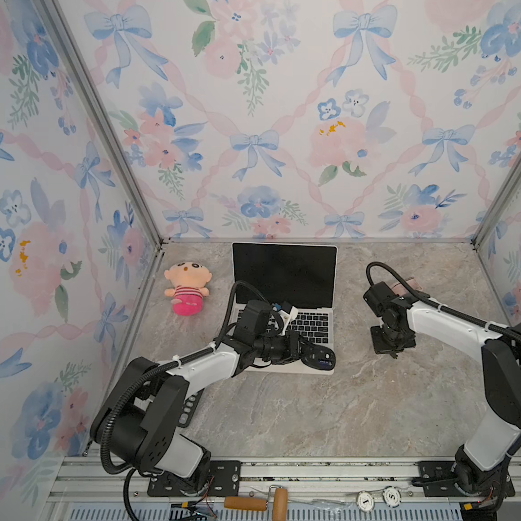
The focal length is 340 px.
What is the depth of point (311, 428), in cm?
82.6
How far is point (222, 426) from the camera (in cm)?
82.8
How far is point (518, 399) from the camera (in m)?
0.472
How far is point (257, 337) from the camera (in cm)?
75.4
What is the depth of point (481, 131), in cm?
94.3
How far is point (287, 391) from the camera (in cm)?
88.4
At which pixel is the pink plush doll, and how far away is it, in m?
(189, 280), 1.035 m
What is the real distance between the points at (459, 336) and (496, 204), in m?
0.757
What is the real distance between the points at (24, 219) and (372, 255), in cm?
95.5
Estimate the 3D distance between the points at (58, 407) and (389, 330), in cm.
76.5
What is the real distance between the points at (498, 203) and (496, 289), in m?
0.290
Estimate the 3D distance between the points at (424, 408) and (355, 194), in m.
0.674
